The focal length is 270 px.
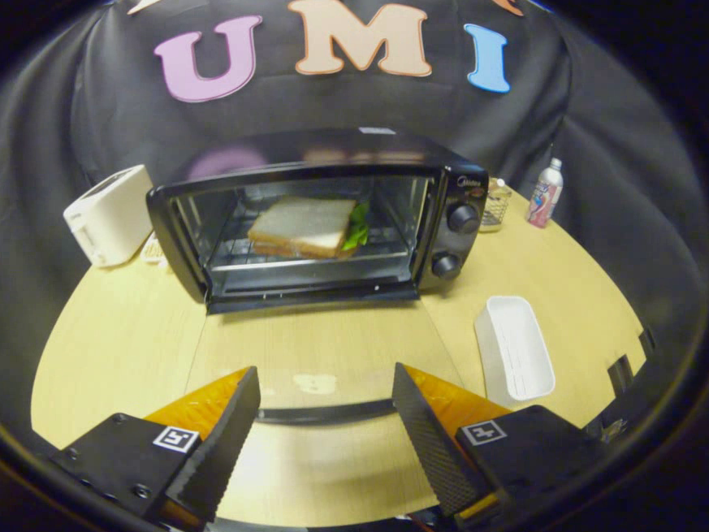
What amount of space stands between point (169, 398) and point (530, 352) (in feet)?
1.31

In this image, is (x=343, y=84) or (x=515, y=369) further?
(x=343, y=84)

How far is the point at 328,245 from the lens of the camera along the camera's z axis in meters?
0.26

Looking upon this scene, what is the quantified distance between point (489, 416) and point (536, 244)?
0.53 meters

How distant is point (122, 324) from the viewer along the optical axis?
0.891ft

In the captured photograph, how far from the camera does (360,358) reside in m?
0.27

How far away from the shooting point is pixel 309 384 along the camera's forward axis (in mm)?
242

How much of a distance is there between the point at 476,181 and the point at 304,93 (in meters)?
0.54

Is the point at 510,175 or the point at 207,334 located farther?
the point at 510,175

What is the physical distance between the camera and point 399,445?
185 millimetres

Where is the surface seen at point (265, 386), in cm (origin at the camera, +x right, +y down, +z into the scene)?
(-8.8, 14.2, 23.6)

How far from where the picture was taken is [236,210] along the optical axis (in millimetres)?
387

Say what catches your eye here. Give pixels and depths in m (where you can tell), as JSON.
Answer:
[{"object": "counter", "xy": [127, 348], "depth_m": 0.243}, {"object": "wire rack", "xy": [306, 259]}]

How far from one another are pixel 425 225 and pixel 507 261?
0.829 feet

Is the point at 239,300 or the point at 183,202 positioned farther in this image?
the point at 239,300

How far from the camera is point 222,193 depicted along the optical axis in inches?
12.73

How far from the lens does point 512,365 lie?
0.798 feet

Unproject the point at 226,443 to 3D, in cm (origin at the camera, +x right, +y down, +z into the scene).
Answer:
(-4.6, 7.8, 7.0)
